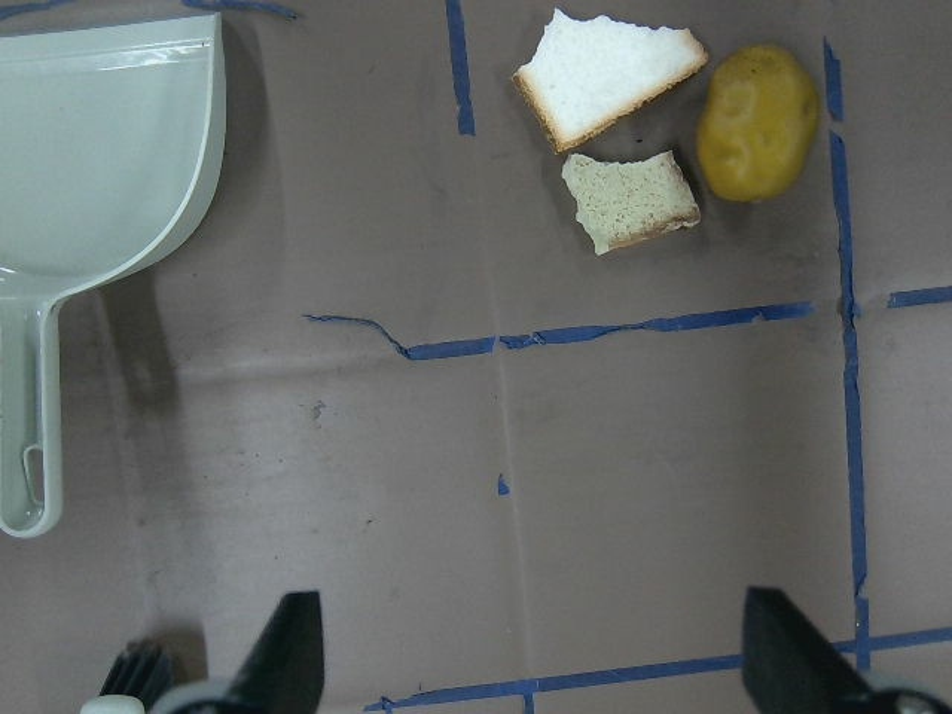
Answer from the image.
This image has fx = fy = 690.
How far must the jaws travel forward to reach the level of the white dustpan? Report lengths in millimeters.

293 millimeters

The white dustpan: lateral and vertical shift needed to align the TCP? Report lengths in millimeters.

244 millimeters to the left and 181 millimeters up

